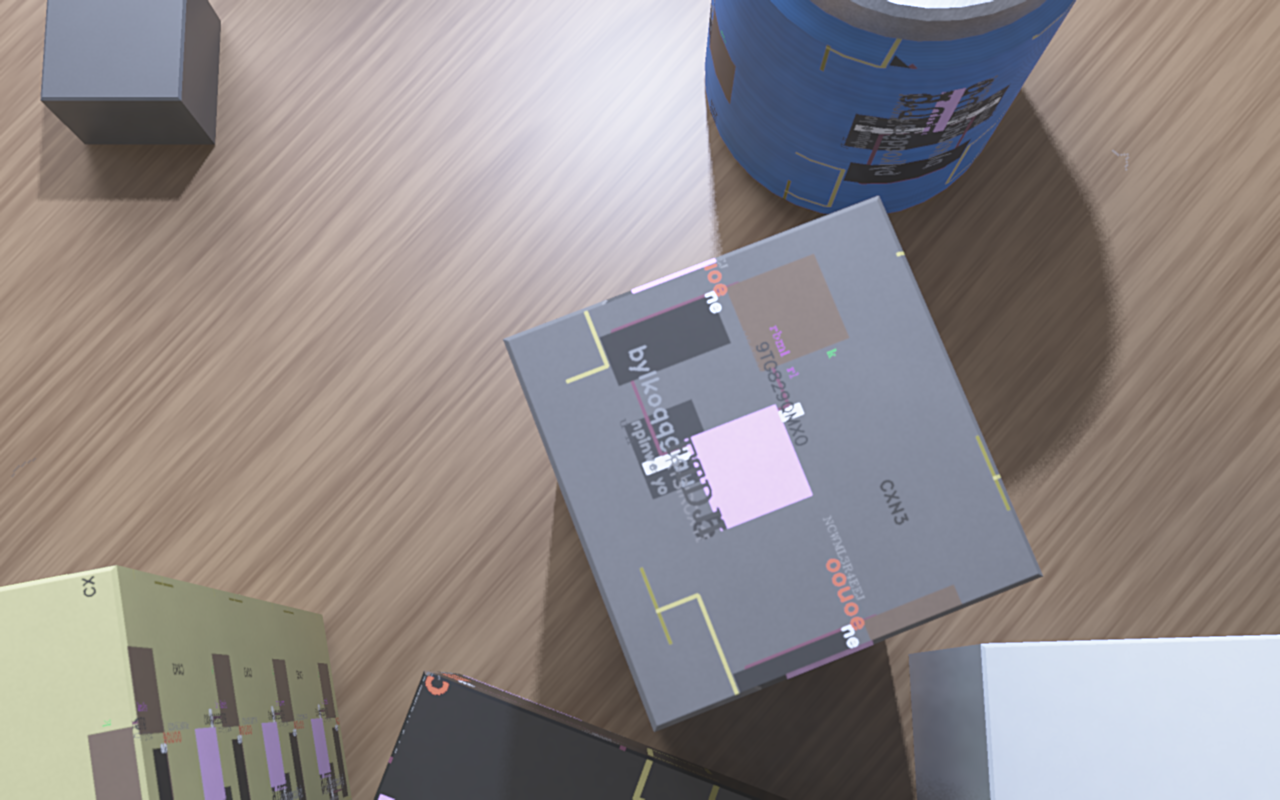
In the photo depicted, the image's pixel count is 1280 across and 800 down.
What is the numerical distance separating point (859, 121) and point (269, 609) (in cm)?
18.2

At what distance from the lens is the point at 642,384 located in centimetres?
28.0

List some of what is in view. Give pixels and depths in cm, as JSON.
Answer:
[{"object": "block", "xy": [133, 70], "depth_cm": 44.7}]

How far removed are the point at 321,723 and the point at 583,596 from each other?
0.079m

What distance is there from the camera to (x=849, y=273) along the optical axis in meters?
0.283

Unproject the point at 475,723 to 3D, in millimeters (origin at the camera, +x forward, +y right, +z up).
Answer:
(378, -38, -74)

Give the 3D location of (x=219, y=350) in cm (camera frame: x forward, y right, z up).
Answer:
(47.2, -12.0, 1.4)

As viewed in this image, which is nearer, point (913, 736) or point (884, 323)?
point (884, 323)

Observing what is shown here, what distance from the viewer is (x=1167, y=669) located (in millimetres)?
358

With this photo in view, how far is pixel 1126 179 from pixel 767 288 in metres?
0.236

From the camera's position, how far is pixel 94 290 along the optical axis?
1.558 feet

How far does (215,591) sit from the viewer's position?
0.343 metres

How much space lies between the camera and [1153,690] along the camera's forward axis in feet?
1.171

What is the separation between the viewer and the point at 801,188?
0.458m

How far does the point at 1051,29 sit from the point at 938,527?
0.146 meters

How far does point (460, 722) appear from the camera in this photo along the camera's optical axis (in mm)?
378

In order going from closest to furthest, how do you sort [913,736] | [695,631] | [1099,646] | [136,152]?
[695,631] → [1099,646] → [913,736] → [136,152]

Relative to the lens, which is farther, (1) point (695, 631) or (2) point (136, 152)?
(2) point (136, 152)
